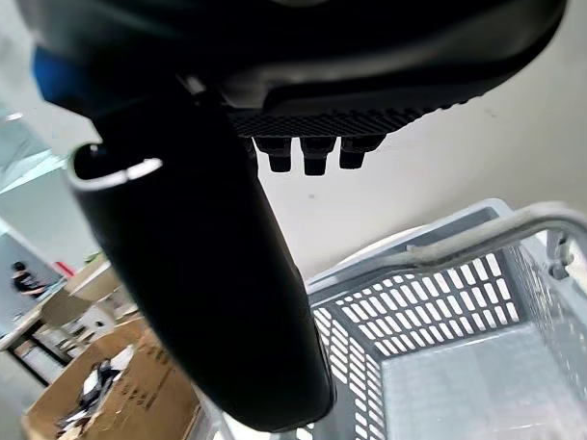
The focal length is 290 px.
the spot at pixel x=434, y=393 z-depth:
0.388 m
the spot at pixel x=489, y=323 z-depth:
0.395 m
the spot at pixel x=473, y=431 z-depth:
0.333 m
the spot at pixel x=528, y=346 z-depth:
0.367 m
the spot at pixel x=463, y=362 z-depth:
0.397 m
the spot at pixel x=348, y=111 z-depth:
0.069 m
